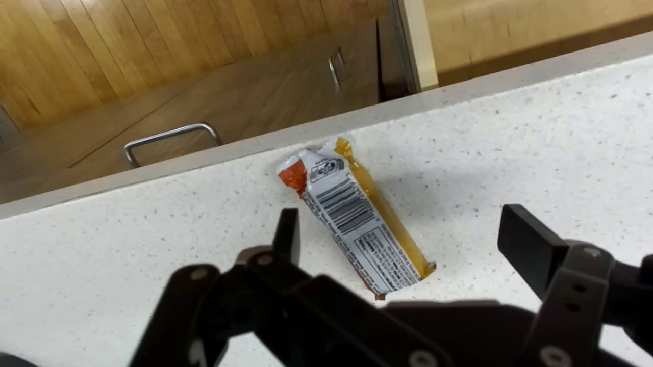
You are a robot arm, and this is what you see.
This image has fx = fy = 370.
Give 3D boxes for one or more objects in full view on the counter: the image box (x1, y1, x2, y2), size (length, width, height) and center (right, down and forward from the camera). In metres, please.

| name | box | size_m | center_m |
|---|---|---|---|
| snack bar wrapper | [278, 138, 434, 299] | [0.115, 0.044, 0.028] | [0.022, 0.023, 0.238] |

